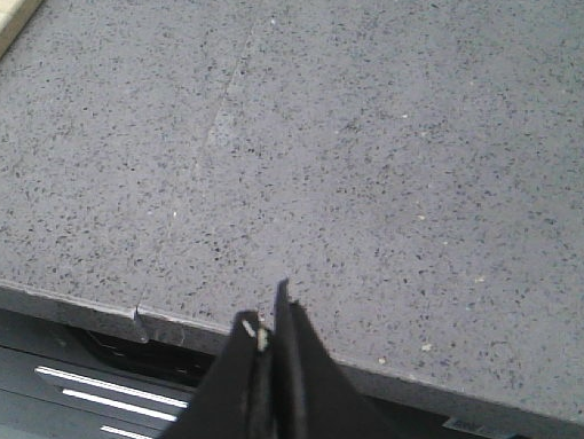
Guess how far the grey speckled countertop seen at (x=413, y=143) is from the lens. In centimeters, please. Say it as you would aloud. thirty-four centimetres
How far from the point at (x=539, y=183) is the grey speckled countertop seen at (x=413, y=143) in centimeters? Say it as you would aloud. seven centimetres
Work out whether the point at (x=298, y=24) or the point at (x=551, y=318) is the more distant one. the point at (x=298, y=24)
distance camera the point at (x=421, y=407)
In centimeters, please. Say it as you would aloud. twenty-eight centimetres
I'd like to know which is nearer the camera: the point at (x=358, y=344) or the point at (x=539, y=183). the point at (x=358, y=344)
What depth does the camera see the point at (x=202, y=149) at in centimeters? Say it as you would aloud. thirty-three centimetres
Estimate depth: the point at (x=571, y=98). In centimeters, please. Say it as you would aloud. thirty-seven centimetres
